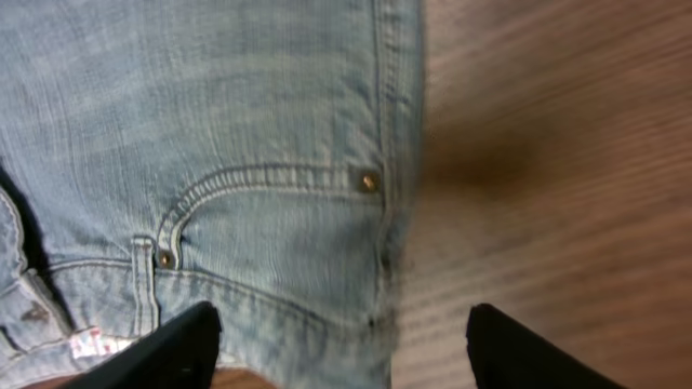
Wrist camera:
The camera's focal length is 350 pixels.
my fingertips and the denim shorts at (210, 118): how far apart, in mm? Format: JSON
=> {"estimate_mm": 103}
